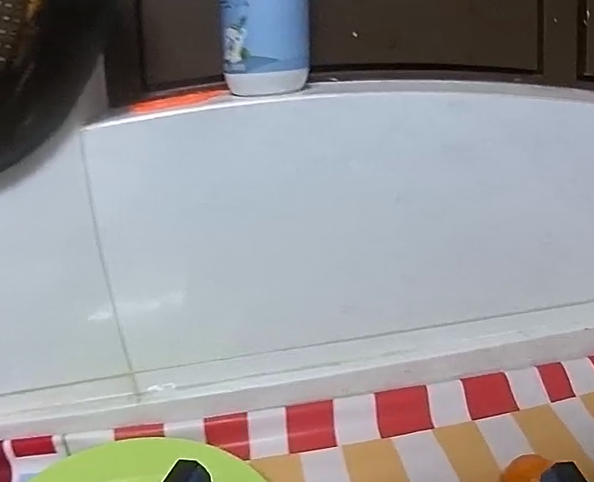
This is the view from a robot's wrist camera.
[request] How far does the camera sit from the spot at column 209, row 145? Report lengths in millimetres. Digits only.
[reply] 330
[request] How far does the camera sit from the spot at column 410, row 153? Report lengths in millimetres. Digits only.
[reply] 349
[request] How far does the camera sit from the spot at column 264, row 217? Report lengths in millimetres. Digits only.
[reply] 350
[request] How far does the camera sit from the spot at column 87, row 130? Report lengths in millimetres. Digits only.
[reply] 313
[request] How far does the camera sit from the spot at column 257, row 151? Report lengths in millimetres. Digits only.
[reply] 335
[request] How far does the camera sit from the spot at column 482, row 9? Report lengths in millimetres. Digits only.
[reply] 388
